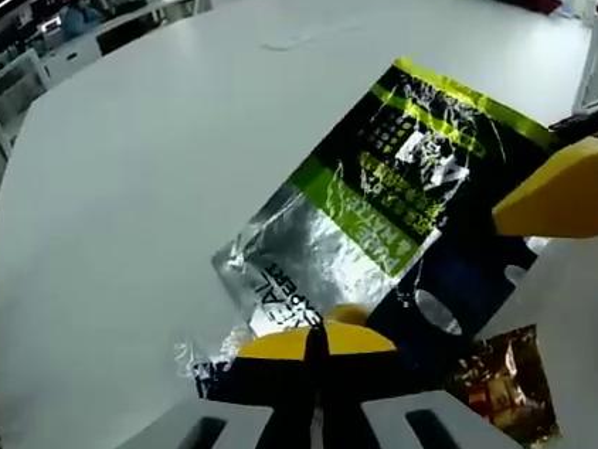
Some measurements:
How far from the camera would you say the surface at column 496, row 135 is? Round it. 11 cm.
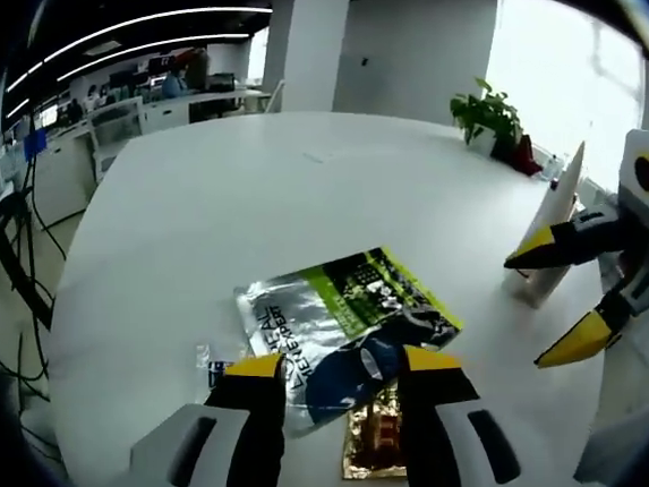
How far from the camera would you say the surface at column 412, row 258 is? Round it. 24 cm.
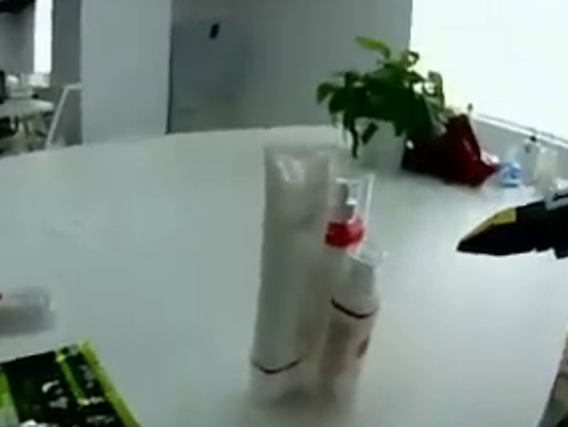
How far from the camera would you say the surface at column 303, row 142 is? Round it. 136 cm.
